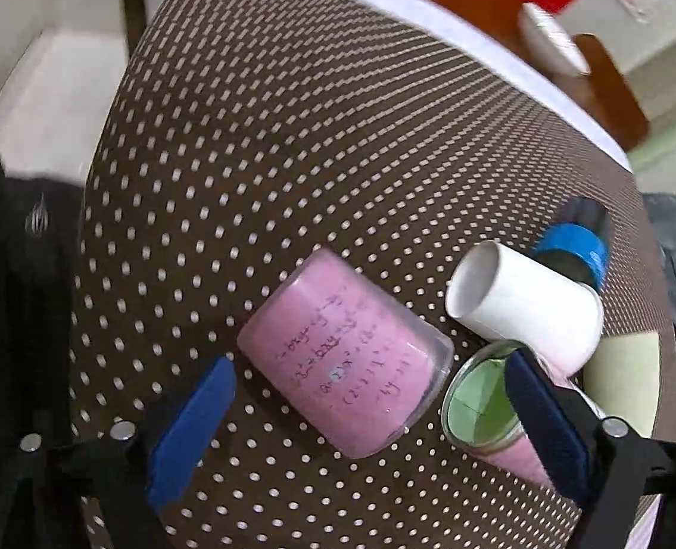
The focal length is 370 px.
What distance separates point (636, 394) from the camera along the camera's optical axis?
8.39 inches

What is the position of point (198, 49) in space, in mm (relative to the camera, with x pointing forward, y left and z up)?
(191, 93, 141)

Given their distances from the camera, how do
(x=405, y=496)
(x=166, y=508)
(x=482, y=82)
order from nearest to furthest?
(x=166, y=508)
(x=405, y=496)
(x=482, y=82)

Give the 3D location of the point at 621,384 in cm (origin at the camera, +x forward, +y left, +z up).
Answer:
(22.3, -22.6, -9.4)

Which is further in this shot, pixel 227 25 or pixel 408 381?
pixel 227 25

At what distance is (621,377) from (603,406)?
1.14 inches

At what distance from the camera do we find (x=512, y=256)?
189 mm

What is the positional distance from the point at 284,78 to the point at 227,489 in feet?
0.773

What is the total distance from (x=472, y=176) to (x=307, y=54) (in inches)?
6.26

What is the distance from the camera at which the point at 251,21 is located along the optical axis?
0.218 m

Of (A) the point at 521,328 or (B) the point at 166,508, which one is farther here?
(A) the point at 521,328

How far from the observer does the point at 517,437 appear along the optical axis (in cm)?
15.0

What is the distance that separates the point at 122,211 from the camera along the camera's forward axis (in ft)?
0.490

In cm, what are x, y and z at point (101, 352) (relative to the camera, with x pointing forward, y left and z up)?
(13.0, 10.1, -3.4)

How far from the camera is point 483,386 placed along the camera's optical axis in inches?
7.76

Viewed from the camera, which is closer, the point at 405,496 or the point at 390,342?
the point at 390,342

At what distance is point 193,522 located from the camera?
0.410 ft

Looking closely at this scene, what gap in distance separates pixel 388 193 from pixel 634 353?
23.8 cm

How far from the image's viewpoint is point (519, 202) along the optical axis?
296 millimetres

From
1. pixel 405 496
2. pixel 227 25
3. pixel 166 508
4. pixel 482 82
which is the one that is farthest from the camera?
pixel 482 82

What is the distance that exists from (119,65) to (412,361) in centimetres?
115.0

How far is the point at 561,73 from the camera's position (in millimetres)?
479

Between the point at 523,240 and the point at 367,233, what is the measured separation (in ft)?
0.515
